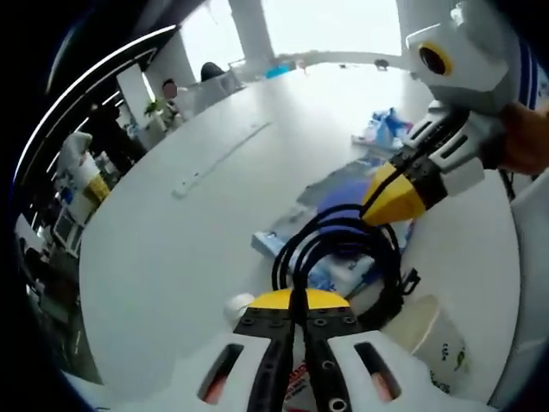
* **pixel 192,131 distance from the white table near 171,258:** 55.4 centimeters
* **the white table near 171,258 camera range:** 23.2 centimeters
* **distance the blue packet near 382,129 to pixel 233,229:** 27.7 centimeters
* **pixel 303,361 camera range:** 11.4 centimeters
